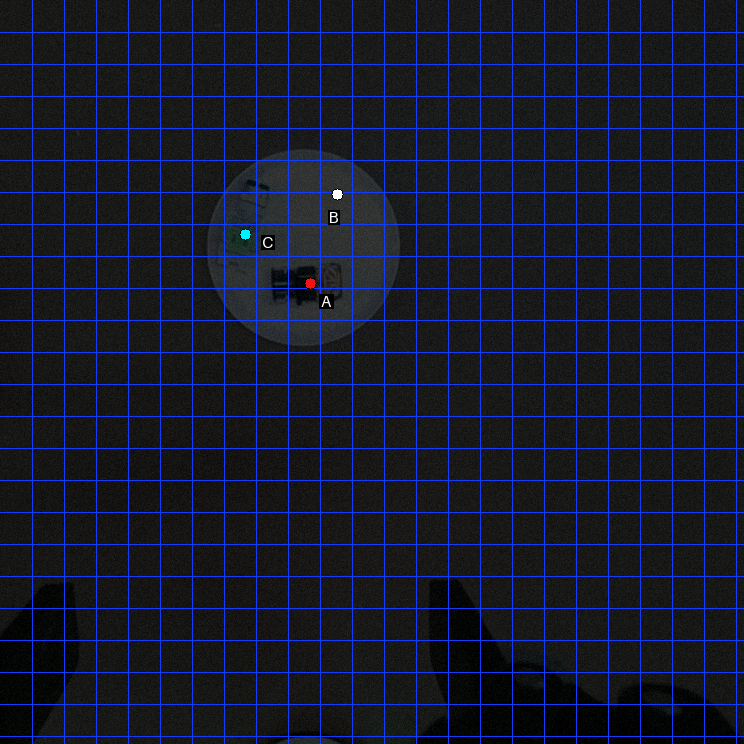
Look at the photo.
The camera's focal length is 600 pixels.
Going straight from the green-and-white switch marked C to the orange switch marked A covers 76 mm.
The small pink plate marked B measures 185 mm across.
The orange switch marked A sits 574 mm from the camera.
